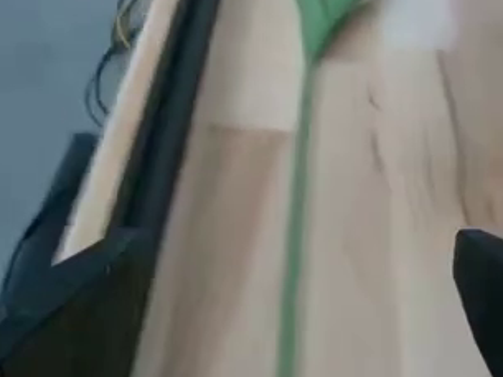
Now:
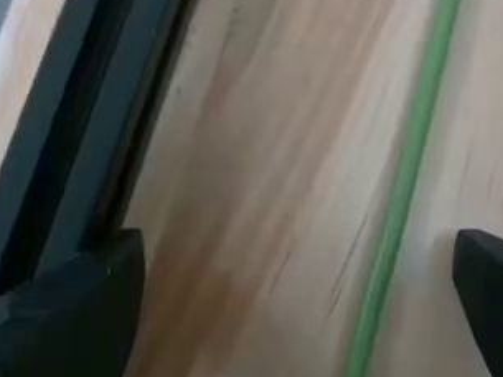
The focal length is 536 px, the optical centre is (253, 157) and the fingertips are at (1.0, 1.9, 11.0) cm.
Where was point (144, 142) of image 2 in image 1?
[159, 252]
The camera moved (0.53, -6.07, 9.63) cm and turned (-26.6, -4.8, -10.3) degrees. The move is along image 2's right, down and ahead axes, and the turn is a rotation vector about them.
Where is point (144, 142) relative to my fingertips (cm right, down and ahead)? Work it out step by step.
Same point in image 1: (159, 252)
Lens distortion: small
Without the rotation = (159, 252) rotated by (26.6, 4.8, 10.3) degrees = (210, -16)
Shift in y = -16 - 142 = -158 px
Pixels from centre = -16 - 157 = -173 px
Depth = (focal length * move down - pixels from centre * move ahead) / shift = (536 * (-6.07) - (-173) * 9.63) / (-158) = (-3253.52 - (-1665.99)) / (-158) = -1587.53 / (-158) = 10.0 cm
Right of the camera = (x - centre x) * depth / focal length = (144 - 253) * 10.0 / 536 = -2.0 cm
Down from the camera = (y - centre y) * depth / focal length = (142 - 157) * 10.0 / 536 = -0.3 cm
From the fingertips = (right, down, depth) - fingertips = (-2.0, -0.3, 10.0) - (1.0, 1.9, 11.0) = (-3.0, -2.2, -1.0) cm
Between the fingers? no
